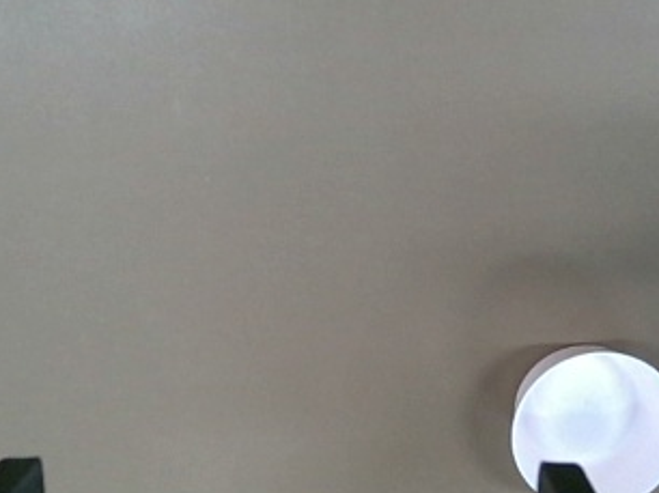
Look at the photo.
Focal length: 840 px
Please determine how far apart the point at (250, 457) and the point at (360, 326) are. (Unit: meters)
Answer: It's about 0.130 m.
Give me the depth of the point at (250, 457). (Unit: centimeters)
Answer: Around 62.9 cm.
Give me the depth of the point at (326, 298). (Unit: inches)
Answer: Somewhere near 23.5 in.
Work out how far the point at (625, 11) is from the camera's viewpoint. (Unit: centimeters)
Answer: It's about 54.6 cm away.
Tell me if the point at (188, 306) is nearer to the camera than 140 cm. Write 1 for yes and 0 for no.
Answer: 1
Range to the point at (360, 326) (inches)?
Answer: About 23.7 in.
